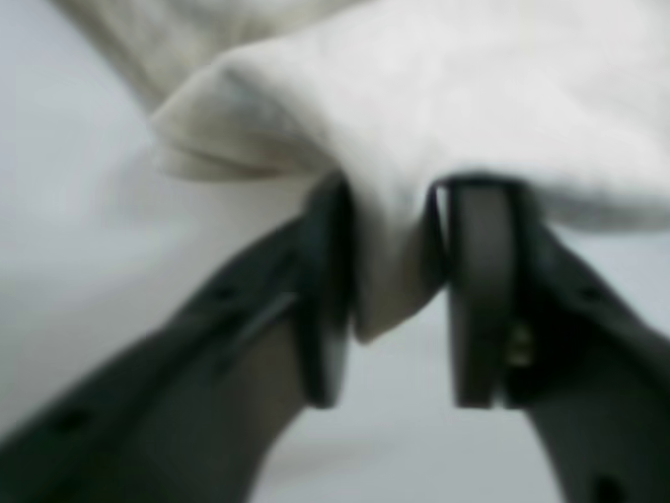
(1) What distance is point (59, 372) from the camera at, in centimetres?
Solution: 25.2 cm
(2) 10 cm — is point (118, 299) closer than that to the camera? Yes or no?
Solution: No
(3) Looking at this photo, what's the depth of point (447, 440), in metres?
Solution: 0.202 m
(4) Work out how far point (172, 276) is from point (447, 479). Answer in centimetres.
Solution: 12.8 cm
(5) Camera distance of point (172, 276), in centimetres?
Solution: 20.8 cm
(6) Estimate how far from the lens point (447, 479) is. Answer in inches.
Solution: 8.2 in
